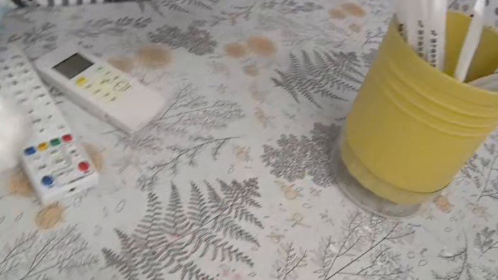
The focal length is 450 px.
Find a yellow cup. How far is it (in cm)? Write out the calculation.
Position in the image: (419, 121)
Edge pixels: (368, 72), (470, 158)
Size in the image = sqrt((470 - 368)^2 + (158 - 72)^2) = 133 px
Physical size ≈ 10.4 cm
Distance from the camera = focal length * physical size / size in the image = 450 * 10.4 / 133 = 35.2 cm
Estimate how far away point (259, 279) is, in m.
0.356
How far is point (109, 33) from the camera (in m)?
0.530
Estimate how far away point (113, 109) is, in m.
0.424
